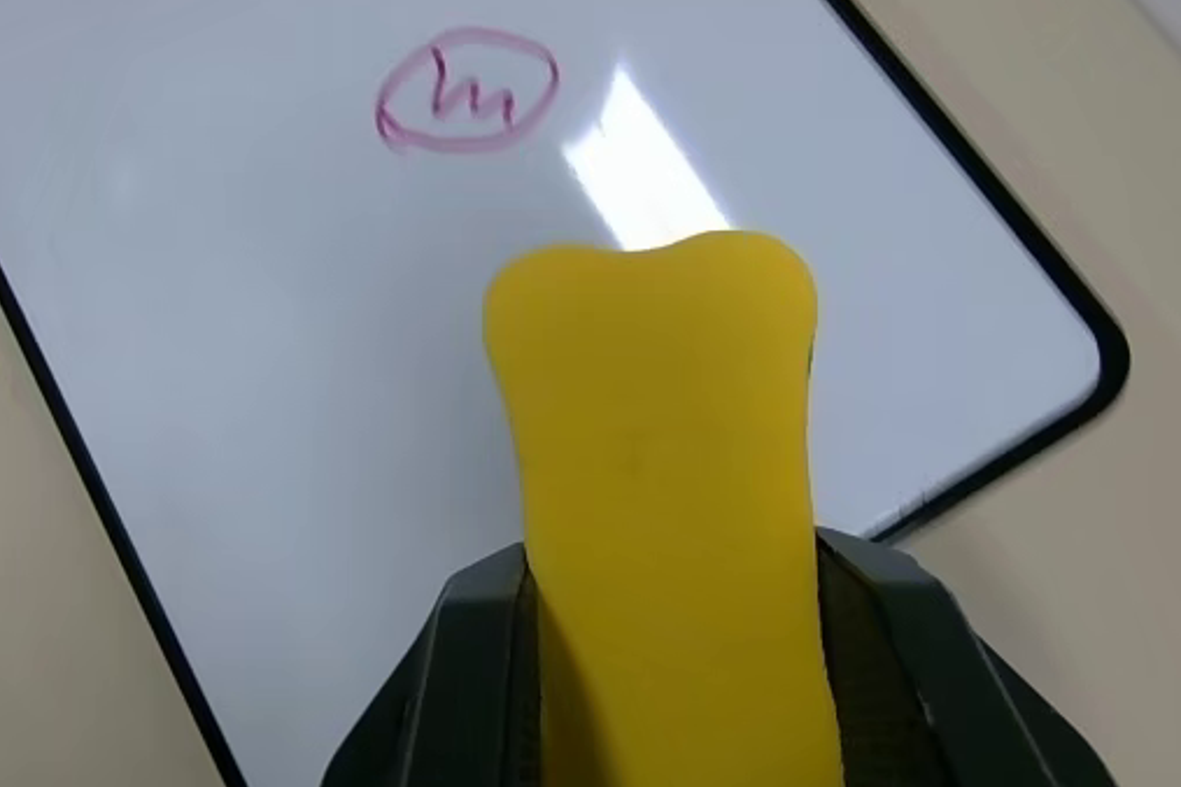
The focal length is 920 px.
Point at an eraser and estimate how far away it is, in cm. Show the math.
Pixel: (658, 541)
Opposite edges: (527, 558), (813, 539)
Apparent size = √((813 - 527)² + (558 - 539)²) = 287 px
Physical size ≈ 2.8 cm
Distance = focal length × physical size / apparent size = 920 × 2.8 / 287 = 9.0 cm
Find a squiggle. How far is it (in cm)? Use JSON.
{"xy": [467, 91], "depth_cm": 19.8}
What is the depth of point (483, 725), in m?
0.067
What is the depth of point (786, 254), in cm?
9.7
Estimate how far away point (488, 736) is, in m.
0.066
